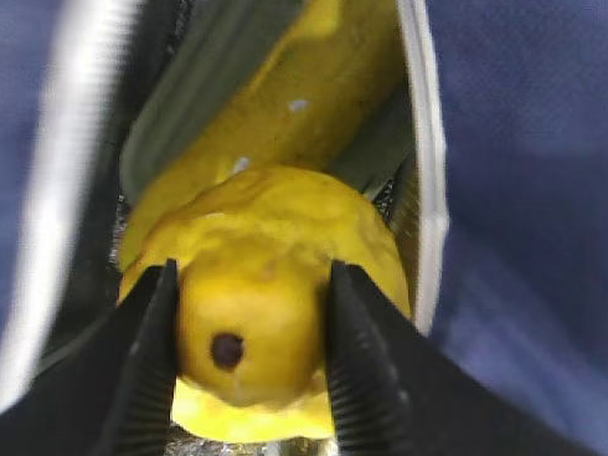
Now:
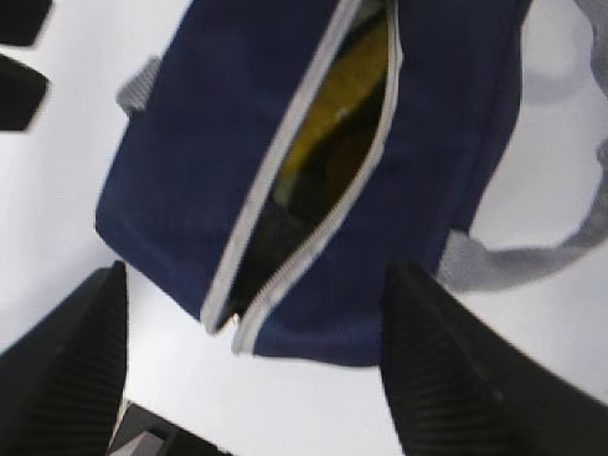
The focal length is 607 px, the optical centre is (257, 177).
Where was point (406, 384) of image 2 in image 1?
on the gripper
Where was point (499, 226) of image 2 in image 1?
out of view
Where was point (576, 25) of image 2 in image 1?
out of view
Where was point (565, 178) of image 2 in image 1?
out of view
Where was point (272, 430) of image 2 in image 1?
out of view
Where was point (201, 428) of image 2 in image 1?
out of view
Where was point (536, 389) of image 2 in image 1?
on the gripper
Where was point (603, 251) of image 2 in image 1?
out of view
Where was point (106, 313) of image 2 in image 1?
on the gripper
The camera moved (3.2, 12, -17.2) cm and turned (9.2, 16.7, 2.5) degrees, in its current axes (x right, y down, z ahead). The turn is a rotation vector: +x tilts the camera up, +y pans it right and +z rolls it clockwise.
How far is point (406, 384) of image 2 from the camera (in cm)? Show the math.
Same point in image 1: it moves with the camera, so can't triangulate
Estimated depth ≈ 10.4 cm
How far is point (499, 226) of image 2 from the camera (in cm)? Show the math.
Same point in image 1: out of view, so can't triangulate
Estimated depth ≈ 38.4 cm
